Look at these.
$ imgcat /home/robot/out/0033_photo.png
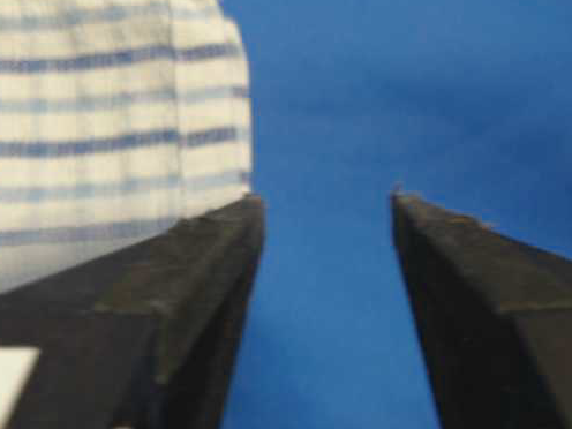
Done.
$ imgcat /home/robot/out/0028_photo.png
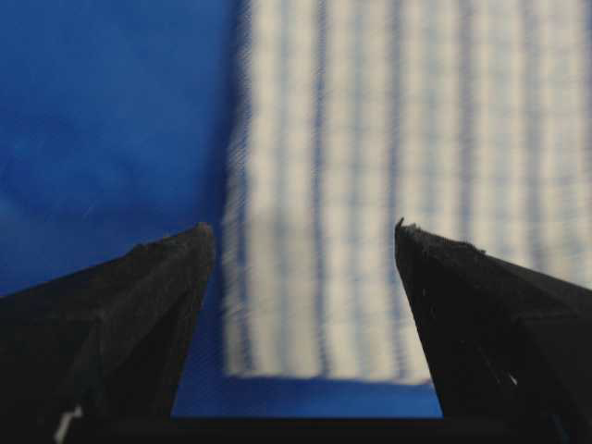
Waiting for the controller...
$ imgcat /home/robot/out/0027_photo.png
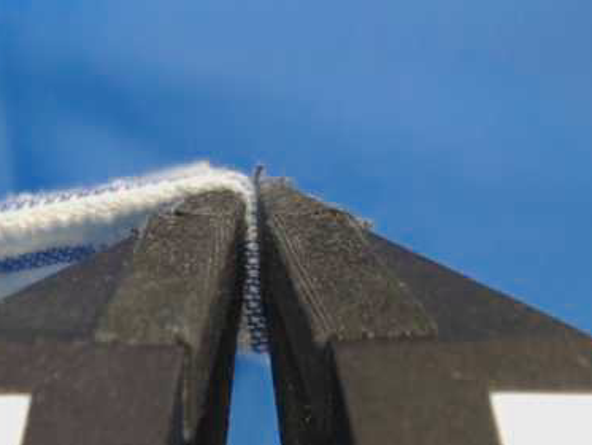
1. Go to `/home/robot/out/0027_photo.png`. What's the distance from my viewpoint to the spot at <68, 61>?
Roughly 30 cm.
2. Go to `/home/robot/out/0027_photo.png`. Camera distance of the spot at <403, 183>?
Its depth is about 30 cm.
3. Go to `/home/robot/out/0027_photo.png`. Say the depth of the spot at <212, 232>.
Roughly 12 cm from the viewpoint.
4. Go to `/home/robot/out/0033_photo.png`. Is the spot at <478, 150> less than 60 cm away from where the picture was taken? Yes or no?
Yes.
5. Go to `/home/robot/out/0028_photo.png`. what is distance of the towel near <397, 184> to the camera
The camera is 21 cm from the towel near <397, 184>.
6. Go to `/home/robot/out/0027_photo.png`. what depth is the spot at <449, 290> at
Roughly 10 cm.
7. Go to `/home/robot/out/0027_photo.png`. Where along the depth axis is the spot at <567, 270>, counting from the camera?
Maybe 29 cm.
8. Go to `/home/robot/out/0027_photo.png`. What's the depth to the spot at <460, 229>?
Its depth is about 29 cm.
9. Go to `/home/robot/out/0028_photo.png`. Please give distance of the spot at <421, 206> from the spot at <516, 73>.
They're about 7 cm apart.
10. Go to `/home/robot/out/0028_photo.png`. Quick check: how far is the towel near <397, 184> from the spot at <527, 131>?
Just about 6 cm.
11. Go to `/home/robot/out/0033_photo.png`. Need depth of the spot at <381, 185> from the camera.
About 24 cm.
